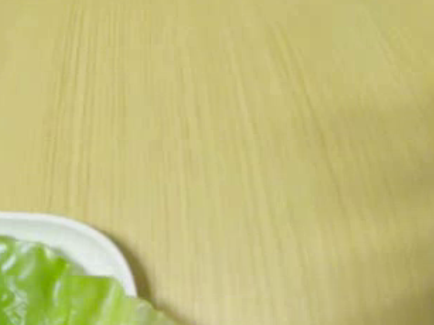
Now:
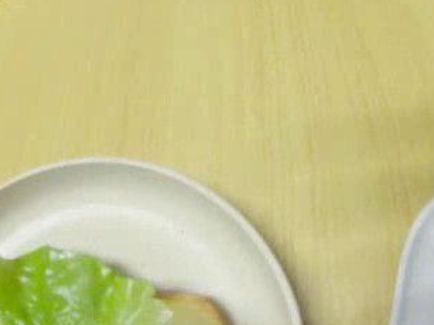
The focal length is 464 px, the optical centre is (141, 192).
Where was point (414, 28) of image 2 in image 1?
[6, 68]
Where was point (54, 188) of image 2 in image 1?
out of view
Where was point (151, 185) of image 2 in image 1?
out of view
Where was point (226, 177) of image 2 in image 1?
out of view
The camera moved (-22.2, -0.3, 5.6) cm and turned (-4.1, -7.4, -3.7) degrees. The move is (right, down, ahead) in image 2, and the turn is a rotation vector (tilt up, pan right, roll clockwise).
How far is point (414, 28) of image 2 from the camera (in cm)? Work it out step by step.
Same point in image 1: (6, 68)
Lens distortion: too large to triangulate
Estimated depth: about 24.3 cm
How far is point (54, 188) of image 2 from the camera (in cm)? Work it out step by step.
Same point in image 1: out of view, so can't triangulate
Estimated depth: about 24.7 cm
